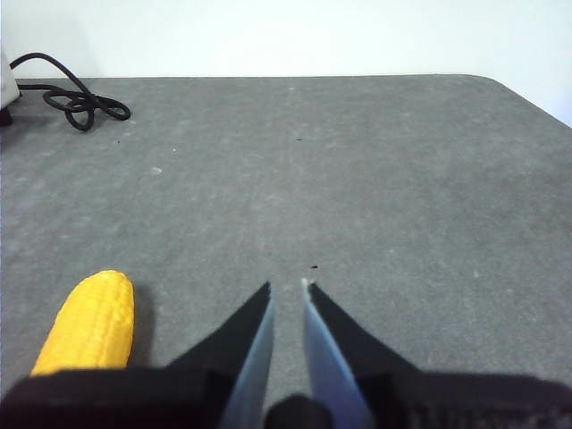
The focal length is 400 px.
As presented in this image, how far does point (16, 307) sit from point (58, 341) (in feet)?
0.329

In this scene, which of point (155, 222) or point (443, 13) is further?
point (443, 13)

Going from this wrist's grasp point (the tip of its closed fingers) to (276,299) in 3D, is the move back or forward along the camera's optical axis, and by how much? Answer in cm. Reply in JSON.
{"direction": "forward", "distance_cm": 14.9}

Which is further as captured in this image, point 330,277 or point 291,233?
point 291,233

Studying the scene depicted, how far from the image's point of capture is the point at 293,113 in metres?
0.581

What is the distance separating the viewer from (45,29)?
2.185 ft

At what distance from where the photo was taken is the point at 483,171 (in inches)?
17.48

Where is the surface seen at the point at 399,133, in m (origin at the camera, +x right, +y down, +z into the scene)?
(0.139, -0.104, 0.526)

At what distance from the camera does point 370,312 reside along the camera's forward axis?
274 mm

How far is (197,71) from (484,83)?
0.508 meters

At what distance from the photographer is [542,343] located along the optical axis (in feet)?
0.840

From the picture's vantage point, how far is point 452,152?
48.2cm

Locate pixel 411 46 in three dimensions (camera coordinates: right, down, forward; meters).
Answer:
(0.208, -0.295, 0.712)

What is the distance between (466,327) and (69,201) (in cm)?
35.7

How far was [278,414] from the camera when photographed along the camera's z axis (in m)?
0.105

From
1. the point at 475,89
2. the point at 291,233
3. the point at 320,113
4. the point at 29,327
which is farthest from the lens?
the point at 475,89

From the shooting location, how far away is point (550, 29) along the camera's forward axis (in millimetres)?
704

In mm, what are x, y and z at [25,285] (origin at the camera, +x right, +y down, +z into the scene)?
(-192, 52, 290)

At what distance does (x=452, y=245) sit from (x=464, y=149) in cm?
19.7

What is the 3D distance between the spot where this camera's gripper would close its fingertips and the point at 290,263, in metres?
0.181

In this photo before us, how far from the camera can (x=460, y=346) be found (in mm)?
253

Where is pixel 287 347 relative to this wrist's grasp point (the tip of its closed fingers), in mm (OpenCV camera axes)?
(-3, 57, 117)

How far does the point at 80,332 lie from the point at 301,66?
62.3cm

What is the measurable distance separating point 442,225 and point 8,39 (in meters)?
0.750

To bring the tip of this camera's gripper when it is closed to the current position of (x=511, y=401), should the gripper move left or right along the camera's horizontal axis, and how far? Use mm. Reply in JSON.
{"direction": "right", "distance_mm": 29}

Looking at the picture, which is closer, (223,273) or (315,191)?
(223,273)

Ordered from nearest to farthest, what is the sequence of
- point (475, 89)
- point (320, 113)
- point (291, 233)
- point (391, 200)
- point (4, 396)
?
point (4, 396) → point (291, 233) → point (391, 200) → point (320, 113) → point (475, 89)
